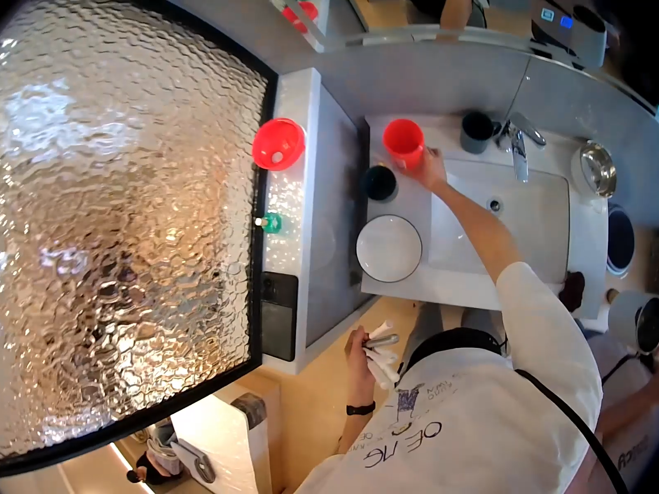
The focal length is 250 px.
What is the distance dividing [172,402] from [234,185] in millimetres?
368

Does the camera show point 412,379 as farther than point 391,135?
No

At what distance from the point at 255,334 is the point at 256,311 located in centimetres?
5.0

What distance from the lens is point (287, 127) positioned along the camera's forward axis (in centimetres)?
41.6

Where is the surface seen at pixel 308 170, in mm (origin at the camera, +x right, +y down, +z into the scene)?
(-36, -137, 437)

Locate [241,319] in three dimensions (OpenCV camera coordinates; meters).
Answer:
(-0.162, 0.134, 0.435)

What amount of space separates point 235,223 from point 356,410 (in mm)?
429

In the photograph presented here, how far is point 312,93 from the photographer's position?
42.3 cm

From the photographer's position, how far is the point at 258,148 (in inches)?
16.41

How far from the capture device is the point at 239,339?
431 mm

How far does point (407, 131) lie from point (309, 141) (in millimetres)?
218

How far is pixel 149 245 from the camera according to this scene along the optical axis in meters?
0.262

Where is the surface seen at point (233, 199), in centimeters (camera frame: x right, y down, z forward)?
(-15.9, -8.2, 39.9)

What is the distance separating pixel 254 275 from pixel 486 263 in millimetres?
426

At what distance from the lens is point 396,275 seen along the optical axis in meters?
0.655

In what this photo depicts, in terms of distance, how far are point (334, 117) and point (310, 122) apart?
0.596ft

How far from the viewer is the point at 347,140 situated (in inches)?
25.72

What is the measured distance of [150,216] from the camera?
25.8 cm

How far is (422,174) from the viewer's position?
55.5cm
